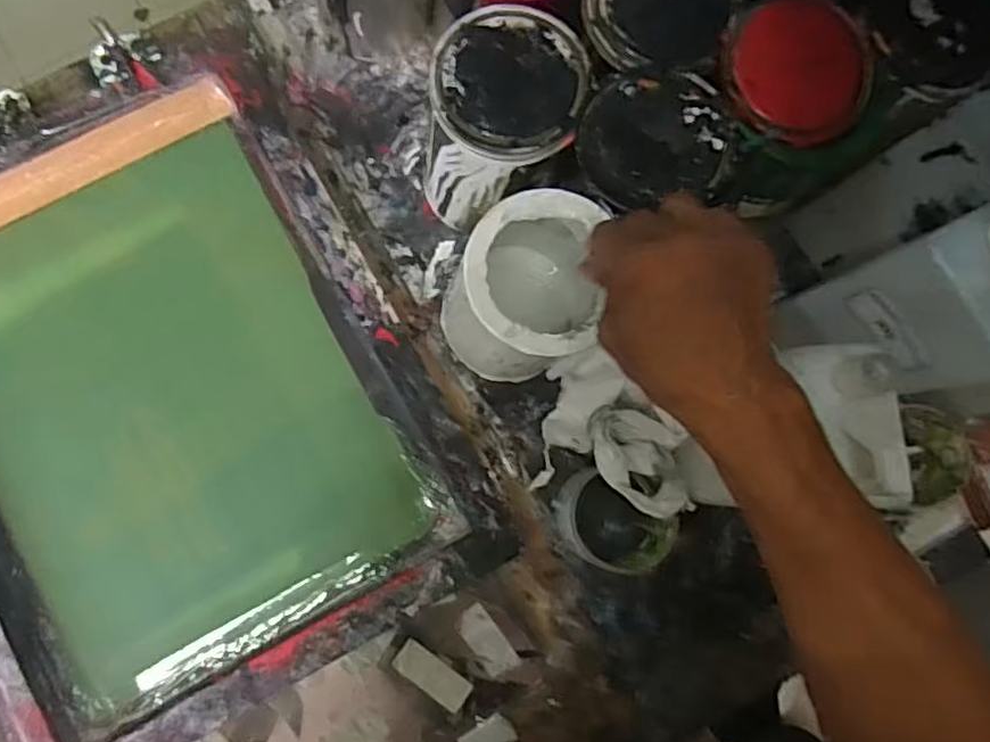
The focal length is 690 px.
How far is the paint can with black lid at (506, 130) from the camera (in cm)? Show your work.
Edge pixels: (470, 13), (470, 231)
True span ≈ 16.7 cm
Span in the image = 231 − 13 = 218 px
Distance from the camera = focal length × true span ÷ span in the image = 690 × 16.7 ÷ 218 = 52.9 cm
